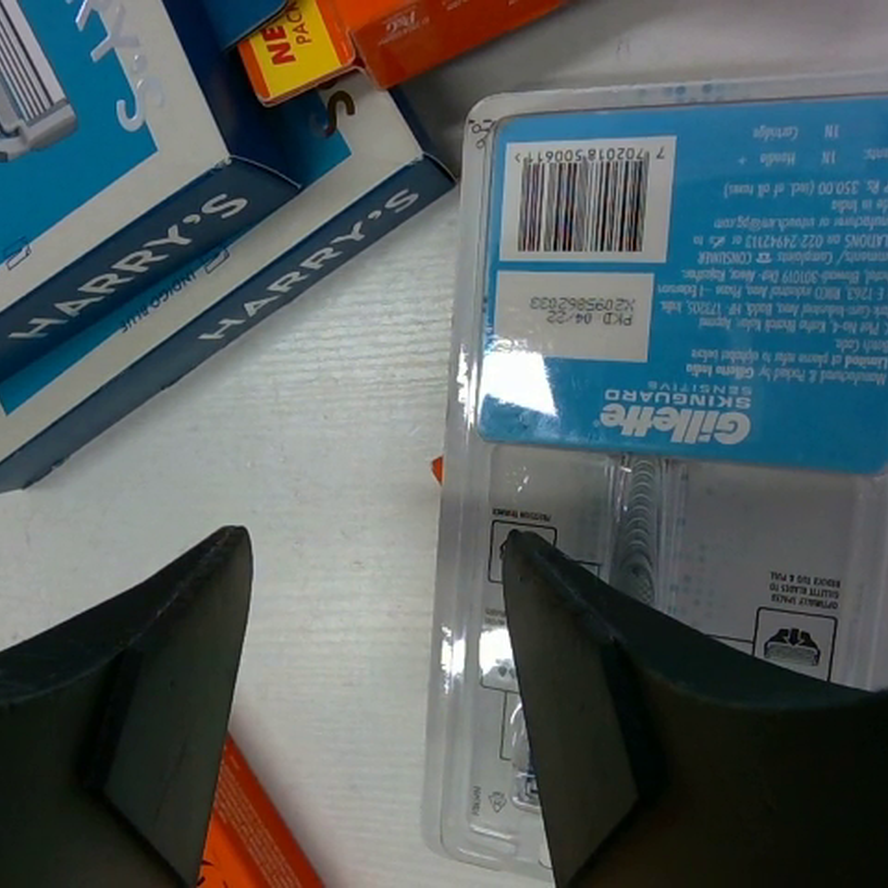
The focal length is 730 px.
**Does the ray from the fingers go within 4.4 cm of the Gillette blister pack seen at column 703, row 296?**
No.

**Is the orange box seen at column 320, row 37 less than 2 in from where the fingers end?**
No.

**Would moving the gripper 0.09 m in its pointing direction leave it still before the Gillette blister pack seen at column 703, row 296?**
No.

